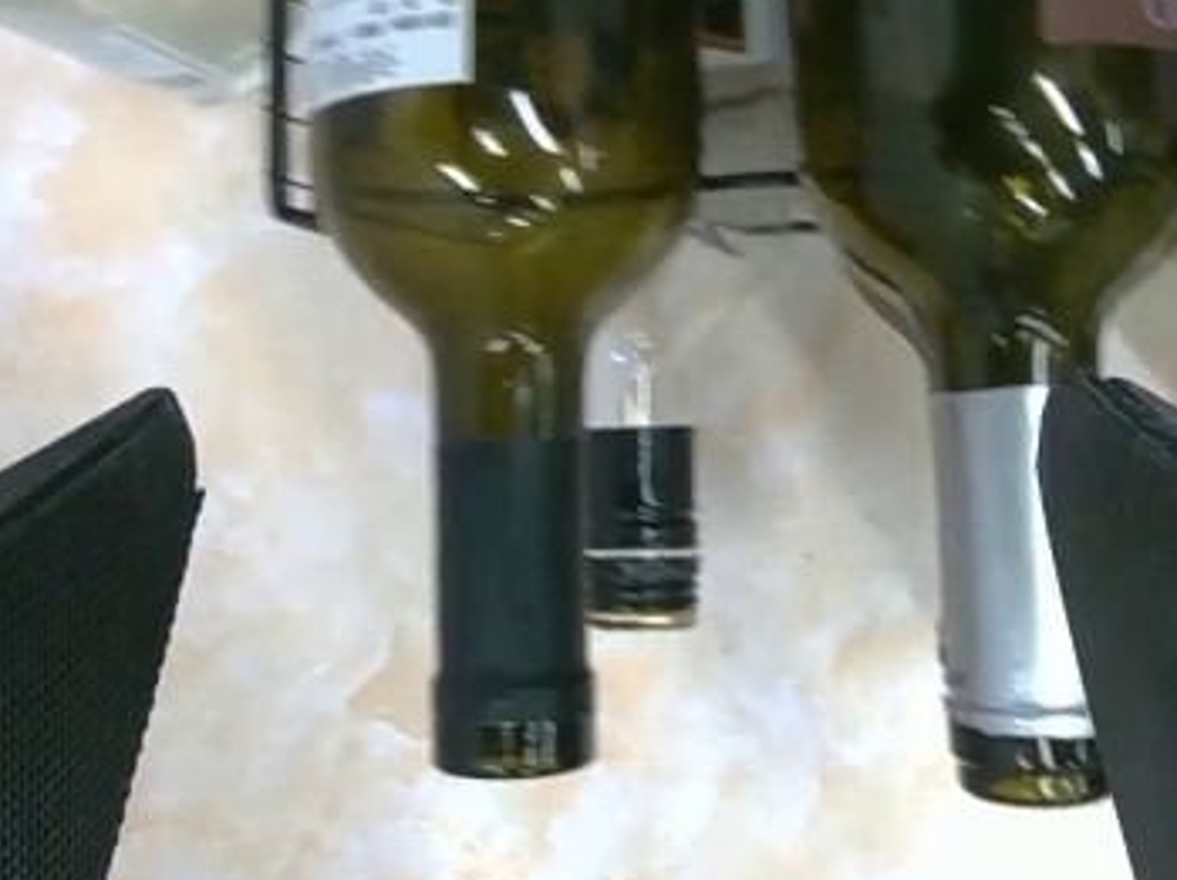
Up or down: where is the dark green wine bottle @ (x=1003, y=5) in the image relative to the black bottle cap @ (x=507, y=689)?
up

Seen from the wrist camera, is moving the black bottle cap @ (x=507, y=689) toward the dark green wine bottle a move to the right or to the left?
right

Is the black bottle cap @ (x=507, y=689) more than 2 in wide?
no

